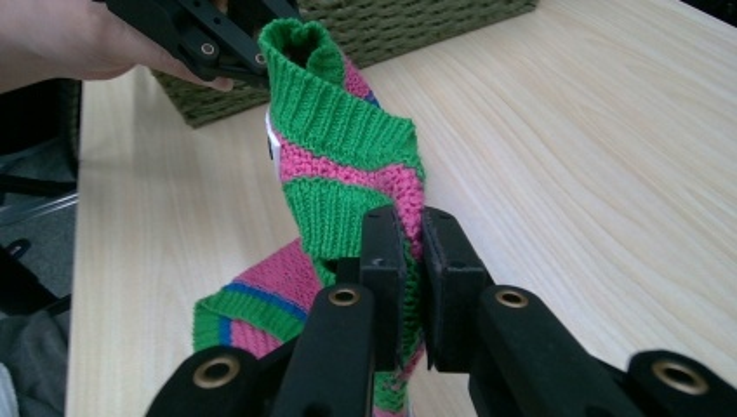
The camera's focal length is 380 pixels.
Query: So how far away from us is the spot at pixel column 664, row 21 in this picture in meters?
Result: 0.363 m.
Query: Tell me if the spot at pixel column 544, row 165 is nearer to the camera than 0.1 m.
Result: No.
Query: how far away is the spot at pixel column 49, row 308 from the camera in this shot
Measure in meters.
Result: 0.389 m.
